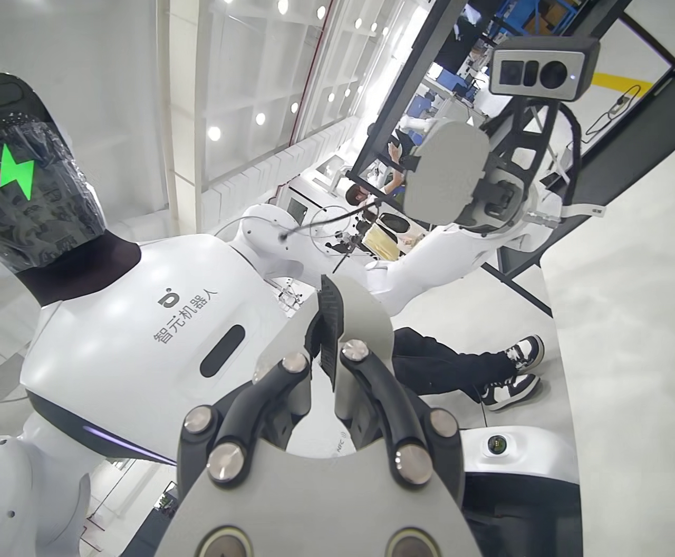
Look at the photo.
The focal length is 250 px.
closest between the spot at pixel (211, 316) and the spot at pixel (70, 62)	The spot at pixel (211, 316)
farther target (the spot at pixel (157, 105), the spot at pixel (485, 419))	The spot at pixel (157, 105)
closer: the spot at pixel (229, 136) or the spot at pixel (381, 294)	The spot at pixel (381, 294)
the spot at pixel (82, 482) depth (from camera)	9.9 inches
